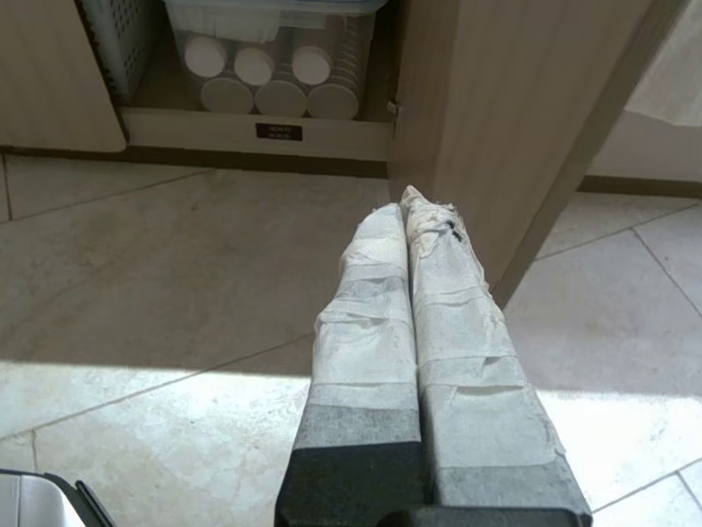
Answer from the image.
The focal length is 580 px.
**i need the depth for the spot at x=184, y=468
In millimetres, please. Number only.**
703

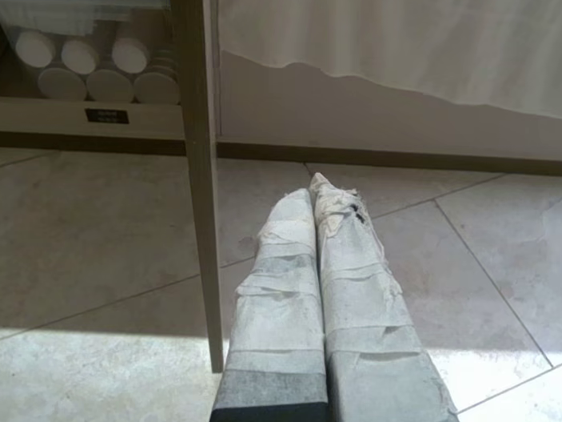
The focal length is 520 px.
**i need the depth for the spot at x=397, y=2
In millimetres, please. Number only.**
707

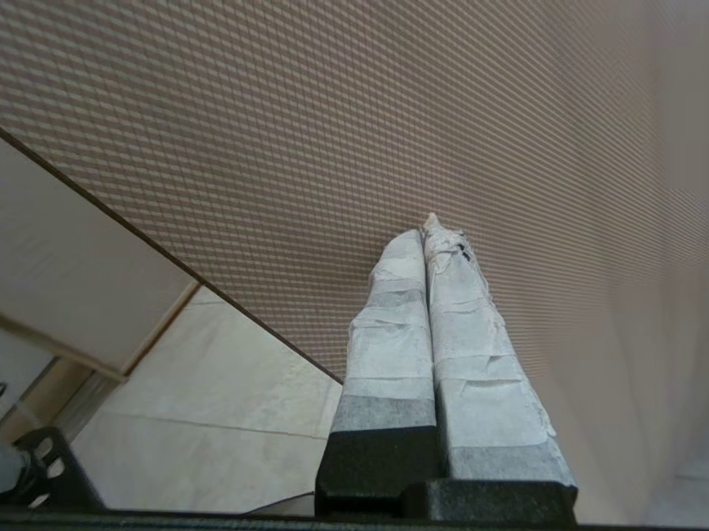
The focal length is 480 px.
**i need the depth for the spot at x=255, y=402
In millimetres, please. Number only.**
1125

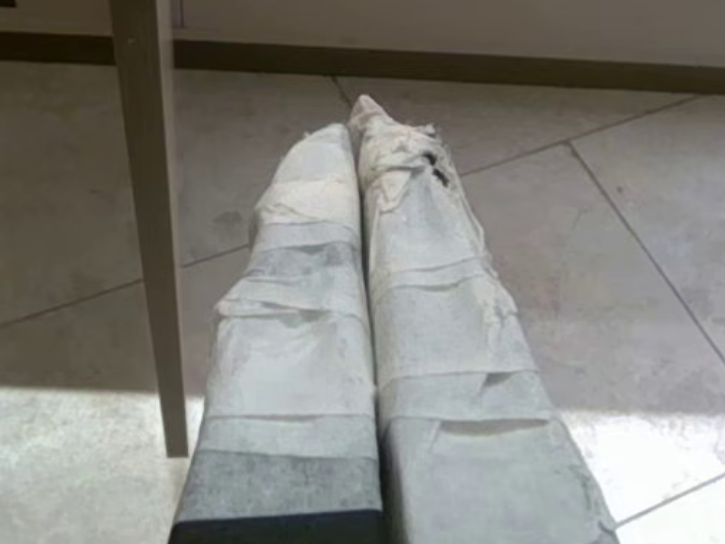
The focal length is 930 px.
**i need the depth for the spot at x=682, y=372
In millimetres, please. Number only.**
858

